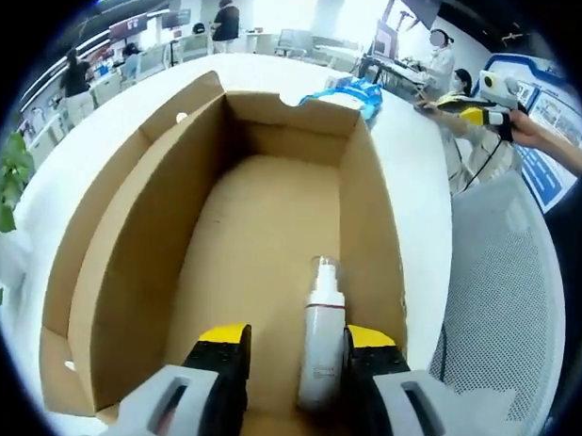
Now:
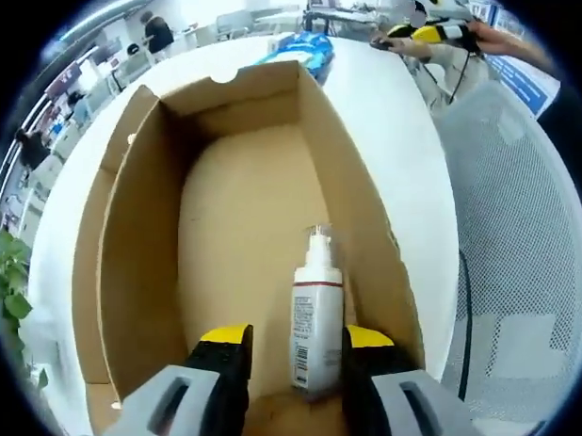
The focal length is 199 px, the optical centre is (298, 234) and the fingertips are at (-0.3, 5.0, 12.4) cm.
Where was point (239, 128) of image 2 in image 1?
[283, 152]
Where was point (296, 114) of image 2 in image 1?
[340, 159]
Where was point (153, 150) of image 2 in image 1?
[204, 139]
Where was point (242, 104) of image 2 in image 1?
[295, 131]
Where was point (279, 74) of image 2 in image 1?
[339, 118]
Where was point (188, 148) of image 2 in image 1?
[229, 152]
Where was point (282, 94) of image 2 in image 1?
[333, 136]
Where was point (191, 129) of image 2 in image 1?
[240, 135]
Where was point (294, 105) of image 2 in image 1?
[341, 151]
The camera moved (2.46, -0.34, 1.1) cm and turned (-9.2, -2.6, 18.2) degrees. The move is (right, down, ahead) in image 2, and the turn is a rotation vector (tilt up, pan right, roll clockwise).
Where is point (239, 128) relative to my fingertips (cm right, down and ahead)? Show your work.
Same point in image 1: (283, 152)
Lens distortion: too large to triangulate
Depth: about 20.5 cm
Right of the camera: about -6.9 cm
Down from the camera: about -12.6 cm
Offset = (right, down, depth) - fingertips = (-6.9, -12.6, 20.5) - (-0.3, 5.0, 12.4) = (-6.6, -17.6, 8.1) cm
Would the fingertips close on that exact spot? no
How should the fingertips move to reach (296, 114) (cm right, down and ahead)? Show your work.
Same point in image 1: (340, 159)
Lens distortion: large, but it mostly cancels out here
With the camera's turn undone = (340, 159) rotated by (9.2, 2.6, -18.2) degrees = (320, 107)
Disparity in x = 320 - 296 = 24 px
Pixels from centre = 320 - 298 = 22 px
Depth = (focal length * move right - pixels from centre * move ahead) / disparity = (199 * 2.46 - 22 * 1.1) / 24 = (489.54 - 24.2) / 24 = 465.34 / 24 = 19.4 cm
Right of the camera: about -0.2 cm
Down from the camera: about -13.5 cm
Offset = (right, down, depth) - fingertips = (-0.2, -13.5, 19.4) - (-0.3, 5.0, 12.4) = (0.1, -18.5, 7.0) cm
Would the fingertips close on that exact spot? no
